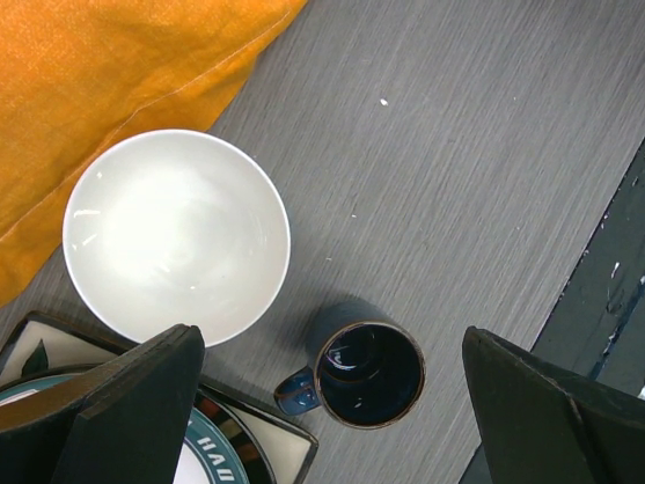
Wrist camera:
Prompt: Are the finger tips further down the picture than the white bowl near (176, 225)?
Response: Yes.

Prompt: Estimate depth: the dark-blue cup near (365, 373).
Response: 0.307 metres.

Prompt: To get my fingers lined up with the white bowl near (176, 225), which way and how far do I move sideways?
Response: Left 0.100 metres.

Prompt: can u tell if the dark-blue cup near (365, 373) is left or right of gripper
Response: Right.

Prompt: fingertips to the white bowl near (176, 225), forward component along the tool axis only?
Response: 0.129 metres.

